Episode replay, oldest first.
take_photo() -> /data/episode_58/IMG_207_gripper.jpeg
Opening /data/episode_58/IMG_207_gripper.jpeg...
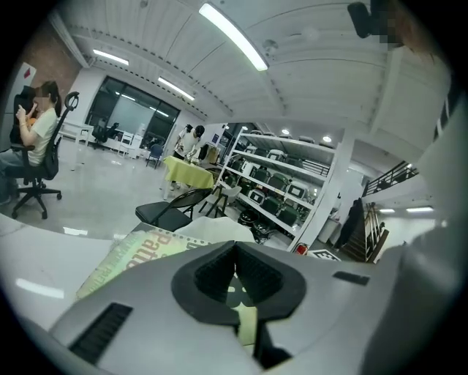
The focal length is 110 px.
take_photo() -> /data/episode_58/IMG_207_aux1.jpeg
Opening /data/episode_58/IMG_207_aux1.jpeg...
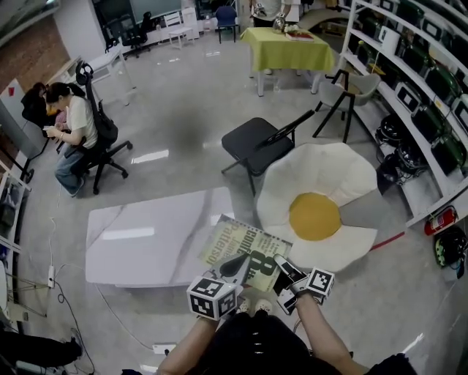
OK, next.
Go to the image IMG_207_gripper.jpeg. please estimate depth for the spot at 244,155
Depth: 7.8 feet.
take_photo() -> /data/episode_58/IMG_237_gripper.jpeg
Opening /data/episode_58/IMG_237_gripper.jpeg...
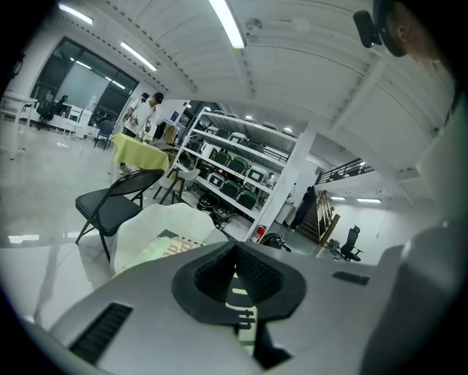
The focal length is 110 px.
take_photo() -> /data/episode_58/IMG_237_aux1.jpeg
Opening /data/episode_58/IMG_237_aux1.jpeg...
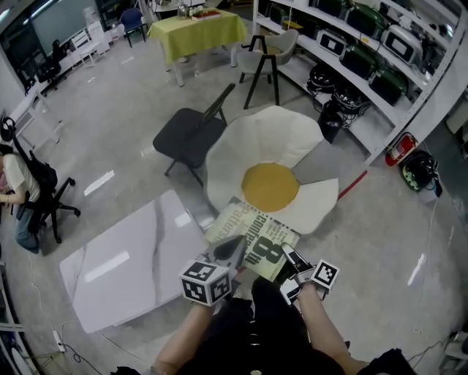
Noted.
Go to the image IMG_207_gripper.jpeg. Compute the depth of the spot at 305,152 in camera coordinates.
Its depth is about 5.7 feet.
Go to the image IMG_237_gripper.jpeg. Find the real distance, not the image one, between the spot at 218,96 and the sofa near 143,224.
Best guess: 11.1 feet.
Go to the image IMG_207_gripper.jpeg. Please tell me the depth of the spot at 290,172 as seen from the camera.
Roughly 6.4 feet from the viewpoint.
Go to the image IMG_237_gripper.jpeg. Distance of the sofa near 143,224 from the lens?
Roughly 1.9 feet from the viewpoint.
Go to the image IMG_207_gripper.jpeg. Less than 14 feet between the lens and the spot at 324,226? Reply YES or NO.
YES
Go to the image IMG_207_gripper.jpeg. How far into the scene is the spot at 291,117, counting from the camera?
Approximately 7.1 feet.
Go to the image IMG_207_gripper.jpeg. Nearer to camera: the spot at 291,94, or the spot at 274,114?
Should be the spot at 291,94.
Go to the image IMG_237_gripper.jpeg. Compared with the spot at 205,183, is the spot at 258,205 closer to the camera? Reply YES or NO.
NO
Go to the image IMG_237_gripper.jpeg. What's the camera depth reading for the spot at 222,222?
The depth is 5.9 feet.
